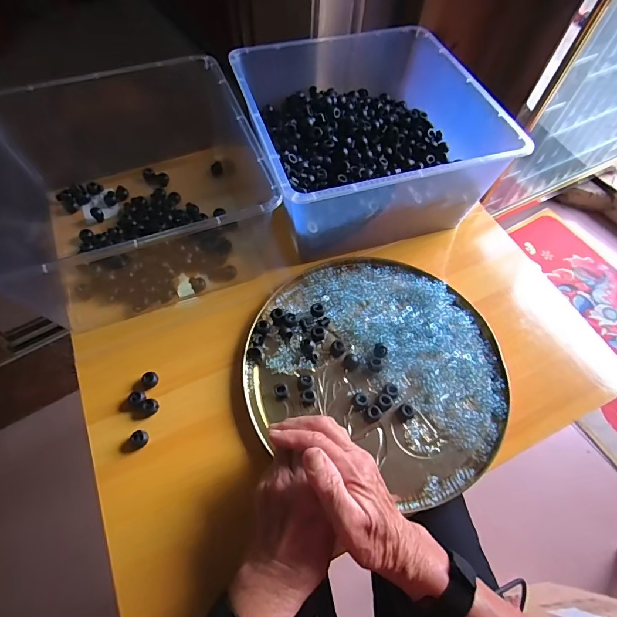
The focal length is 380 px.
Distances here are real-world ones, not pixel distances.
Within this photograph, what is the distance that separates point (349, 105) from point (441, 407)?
16.92 inches

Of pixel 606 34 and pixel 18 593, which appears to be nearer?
pixel 606 34

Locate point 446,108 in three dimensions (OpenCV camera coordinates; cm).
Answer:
(20.0, -29.0, 54.9)

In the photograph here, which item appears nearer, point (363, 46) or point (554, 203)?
point (363, 46)

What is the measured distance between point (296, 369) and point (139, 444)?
0.597 ft

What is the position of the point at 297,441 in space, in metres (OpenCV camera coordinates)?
(-0.009, 0.114, 0.323)

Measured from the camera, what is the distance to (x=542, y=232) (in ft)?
3.98

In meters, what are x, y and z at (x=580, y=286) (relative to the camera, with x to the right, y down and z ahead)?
(0.813, -0.066, 1.129)

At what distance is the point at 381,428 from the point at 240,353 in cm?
17.9

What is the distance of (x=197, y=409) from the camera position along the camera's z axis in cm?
41.5

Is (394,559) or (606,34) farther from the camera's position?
(606,34)

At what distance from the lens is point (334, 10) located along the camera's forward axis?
55.2 cm

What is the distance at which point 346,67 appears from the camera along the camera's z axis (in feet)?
2.10

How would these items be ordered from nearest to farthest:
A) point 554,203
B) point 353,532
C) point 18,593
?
1. point 353,532
2. point 18,593
3. point 554,203

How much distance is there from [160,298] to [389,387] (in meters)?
0.30

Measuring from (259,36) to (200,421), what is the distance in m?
0.69

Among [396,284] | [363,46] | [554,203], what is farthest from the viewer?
[554,203]

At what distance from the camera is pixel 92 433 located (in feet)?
1.30

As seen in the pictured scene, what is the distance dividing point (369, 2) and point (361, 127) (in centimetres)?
20.3

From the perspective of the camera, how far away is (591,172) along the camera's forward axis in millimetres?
1214

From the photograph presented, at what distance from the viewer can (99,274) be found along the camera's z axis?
47.4cm

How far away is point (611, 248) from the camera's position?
122.6 cm

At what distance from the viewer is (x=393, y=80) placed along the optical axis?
2.082ft
